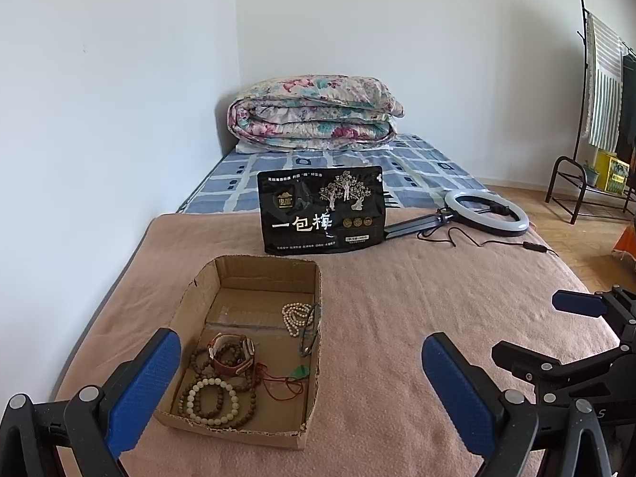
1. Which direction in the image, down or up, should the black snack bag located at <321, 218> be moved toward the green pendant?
down
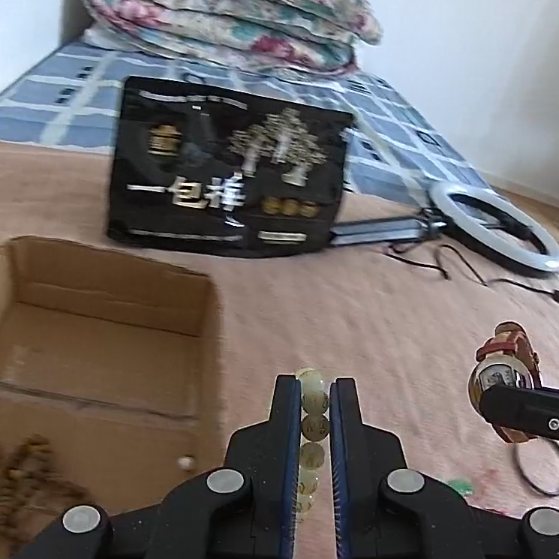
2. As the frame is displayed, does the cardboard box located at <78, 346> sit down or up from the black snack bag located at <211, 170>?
down
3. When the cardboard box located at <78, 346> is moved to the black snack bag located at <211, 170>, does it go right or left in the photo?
right
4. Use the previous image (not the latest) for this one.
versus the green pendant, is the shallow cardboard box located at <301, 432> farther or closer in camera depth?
closer
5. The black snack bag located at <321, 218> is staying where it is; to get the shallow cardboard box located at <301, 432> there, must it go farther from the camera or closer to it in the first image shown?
farther
